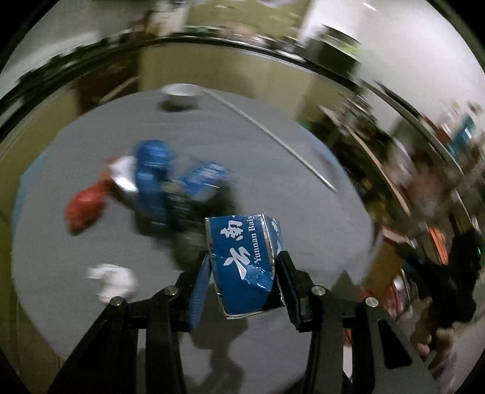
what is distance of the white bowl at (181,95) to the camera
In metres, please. 0.405
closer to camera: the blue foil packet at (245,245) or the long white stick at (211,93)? blue foil packet
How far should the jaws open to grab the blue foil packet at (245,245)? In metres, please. 0.038
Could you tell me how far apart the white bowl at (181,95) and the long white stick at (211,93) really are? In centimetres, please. 14.3
